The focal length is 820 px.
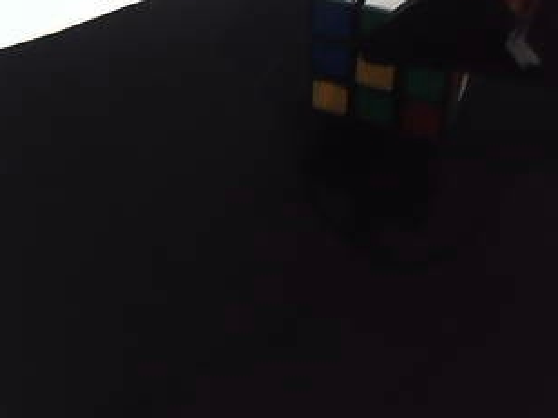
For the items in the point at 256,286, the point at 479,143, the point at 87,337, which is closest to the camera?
the point at 87,337

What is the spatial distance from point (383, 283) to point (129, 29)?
170 mm

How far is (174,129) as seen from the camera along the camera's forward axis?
0.36 m

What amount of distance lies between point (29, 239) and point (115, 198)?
0.04 metres

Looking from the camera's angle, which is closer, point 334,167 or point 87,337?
point 87,337

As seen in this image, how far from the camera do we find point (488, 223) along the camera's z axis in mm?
361

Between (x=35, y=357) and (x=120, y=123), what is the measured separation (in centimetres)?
11.0

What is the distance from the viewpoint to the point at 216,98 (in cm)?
37.4

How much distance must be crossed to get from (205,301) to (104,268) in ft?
0.14

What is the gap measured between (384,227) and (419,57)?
84 mm

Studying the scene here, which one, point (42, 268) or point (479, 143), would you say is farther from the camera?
point (479, 143)

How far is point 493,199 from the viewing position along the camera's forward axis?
1.206 ft

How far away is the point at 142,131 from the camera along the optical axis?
36.0cm

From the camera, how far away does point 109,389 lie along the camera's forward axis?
0.30 m

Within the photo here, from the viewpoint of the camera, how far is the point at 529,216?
366mm

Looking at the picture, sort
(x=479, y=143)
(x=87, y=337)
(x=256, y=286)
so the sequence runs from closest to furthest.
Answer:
1. (x=87, y=337)
2. (x=256, y=286)
3. (x=479, y=143)

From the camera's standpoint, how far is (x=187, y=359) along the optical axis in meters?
0.31

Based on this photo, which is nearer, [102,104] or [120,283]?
[120,283]

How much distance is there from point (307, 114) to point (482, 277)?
0.10 m

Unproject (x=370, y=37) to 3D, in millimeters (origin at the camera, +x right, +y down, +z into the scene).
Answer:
(34, -65, 310)

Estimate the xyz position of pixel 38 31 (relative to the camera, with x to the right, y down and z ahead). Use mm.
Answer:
(-115, -85, 383)

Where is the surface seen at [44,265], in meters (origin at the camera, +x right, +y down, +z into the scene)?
(-0.093, 0.022, 0.321)

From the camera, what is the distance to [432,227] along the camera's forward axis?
1.170 ft
